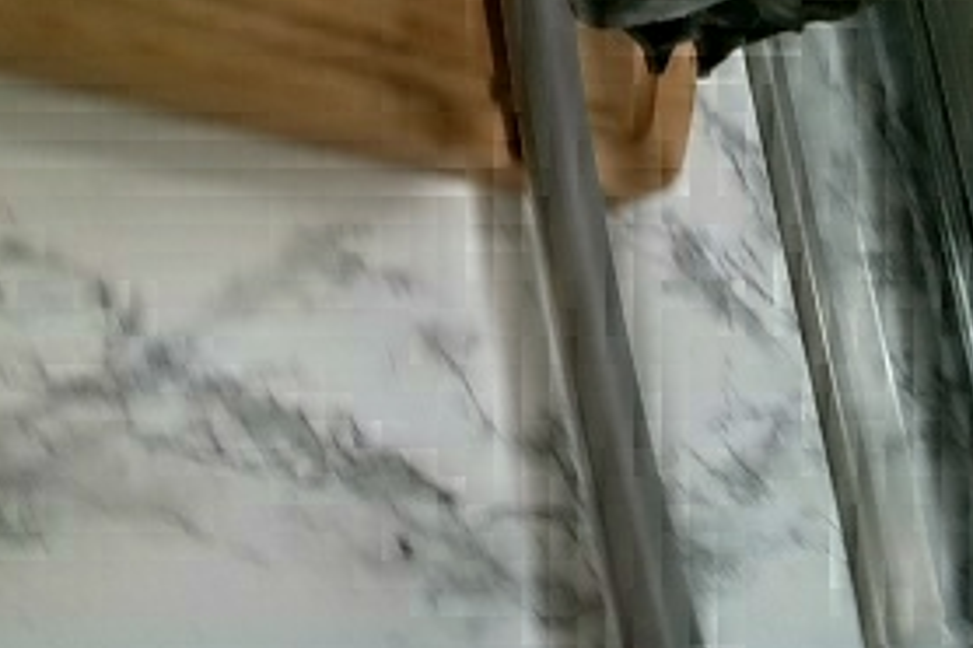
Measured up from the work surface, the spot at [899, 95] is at 1.8 cm.
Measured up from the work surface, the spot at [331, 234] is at 0.0 cm.
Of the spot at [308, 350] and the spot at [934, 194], the spot at [934, 194] is higher.
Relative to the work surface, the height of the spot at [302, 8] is 1.8 cm.
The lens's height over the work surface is 22.0 cm.
